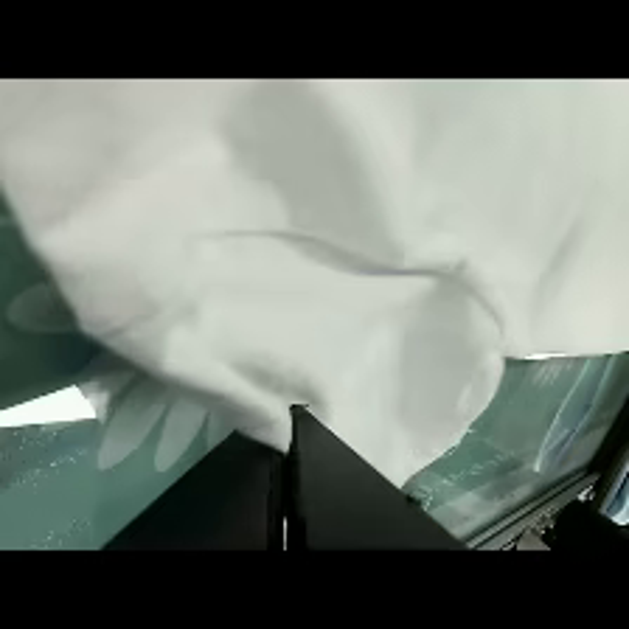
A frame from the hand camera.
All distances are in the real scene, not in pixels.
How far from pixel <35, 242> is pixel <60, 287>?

1.2 centimetres

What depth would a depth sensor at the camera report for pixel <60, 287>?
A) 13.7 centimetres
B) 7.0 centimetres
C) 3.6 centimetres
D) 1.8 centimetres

A

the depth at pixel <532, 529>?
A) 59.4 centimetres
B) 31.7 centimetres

A

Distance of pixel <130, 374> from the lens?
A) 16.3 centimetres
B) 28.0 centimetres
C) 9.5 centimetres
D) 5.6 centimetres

A

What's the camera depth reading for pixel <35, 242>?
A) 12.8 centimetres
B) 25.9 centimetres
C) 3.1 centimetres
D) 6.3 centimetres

A

